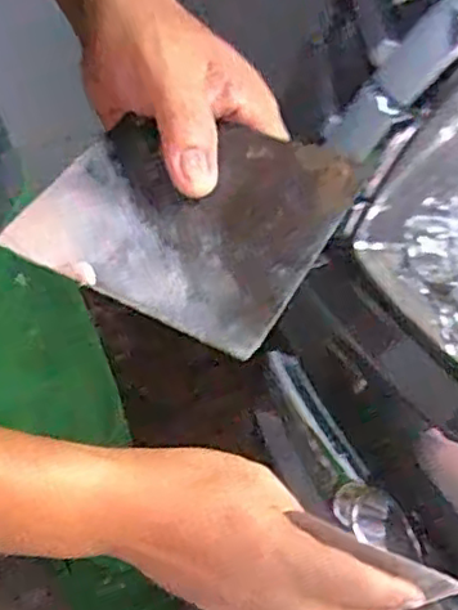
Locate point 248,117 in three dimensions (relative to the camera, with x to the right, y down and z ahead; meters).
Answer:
(0.009, -0.078, 0.331)

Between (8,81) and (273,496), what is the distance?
325mm

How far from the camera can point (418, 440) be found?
506 millimetres

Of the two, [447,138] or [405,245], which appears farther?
[405,245]

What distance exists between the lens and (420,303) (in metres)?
0.640

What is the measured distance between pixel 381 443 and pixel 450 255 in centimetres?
17.1

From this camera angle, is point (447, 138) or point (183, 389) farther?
point (183, 389)

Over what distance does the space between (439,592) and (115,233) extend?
9.56 inches

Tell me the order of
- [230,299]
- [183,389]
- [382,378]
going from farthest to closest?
[183,389] → [382,378] → [230,299]

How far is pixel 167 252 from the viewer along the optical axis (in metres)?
0.302

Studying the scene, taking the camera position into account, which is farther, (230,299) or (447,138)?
(447,138)

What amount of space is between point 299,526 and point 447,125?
380 millimetres

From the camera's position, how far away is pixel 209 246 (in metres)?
0.298

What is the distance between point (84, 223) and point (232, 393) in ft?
1.689

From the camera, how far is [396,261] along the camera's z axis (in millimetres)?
671

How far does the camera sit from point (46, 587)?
3.819 feet

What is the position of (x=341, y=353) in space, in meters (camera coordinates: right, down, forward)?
(0.092, 0.040, 0.592)

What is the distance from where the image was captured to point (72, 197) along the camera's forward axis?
0.338 meters

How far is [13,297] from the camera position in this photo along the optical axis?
1.895 feet

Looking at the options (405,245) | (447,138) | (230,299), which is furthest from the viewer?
(405,245)

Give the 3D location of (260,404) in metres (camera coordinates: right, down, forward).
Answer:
(0.035, 0.111, 0.803)

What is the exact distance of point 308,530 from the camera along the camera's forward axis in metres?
0.350

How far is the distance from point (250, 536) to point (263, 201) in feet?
0.511
